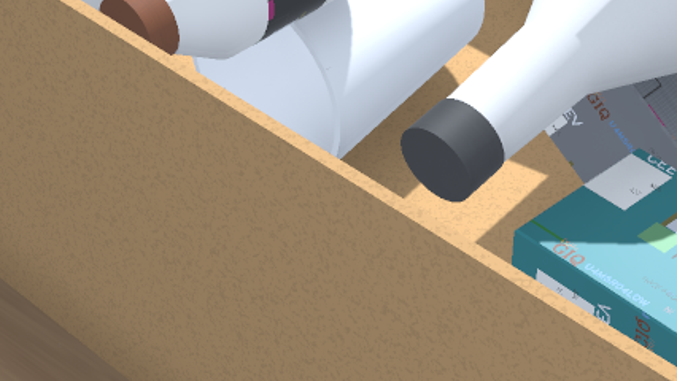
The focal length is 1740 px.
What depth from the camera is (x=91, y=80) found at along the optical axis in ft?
1.869

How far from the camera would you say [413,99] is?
2.594 ft

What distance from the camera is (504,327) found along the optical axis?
1.544 feet

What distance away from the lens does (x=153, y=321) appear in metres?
0.623

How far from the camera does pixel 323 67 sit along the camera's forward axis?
2.258 feet

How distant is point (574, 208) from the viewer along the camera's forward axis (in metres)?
0.592

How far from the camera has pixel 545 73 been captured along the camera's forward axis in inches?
22.84

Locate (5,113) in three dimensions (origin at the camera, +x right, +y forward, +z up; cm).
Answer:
(-12.1, 62.9, 2.8)

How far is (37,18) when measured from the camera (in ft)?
1.890

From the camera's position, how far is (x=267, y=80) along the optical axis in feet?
2.535
